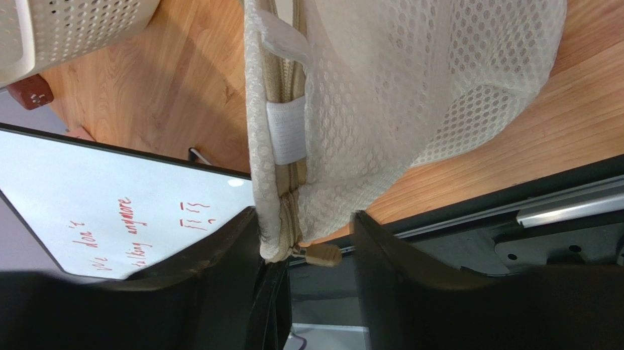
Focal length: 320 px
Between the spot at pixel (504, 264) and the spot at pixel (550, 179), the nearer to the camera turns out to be the spot at pixel (550, 179).
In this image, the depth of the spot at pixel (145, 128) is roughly 517 millimetres.
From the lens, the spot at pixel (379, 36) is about 134 millimetres away.
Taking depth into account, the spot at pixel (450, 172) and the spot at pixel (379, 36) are 148 millimetres apart.
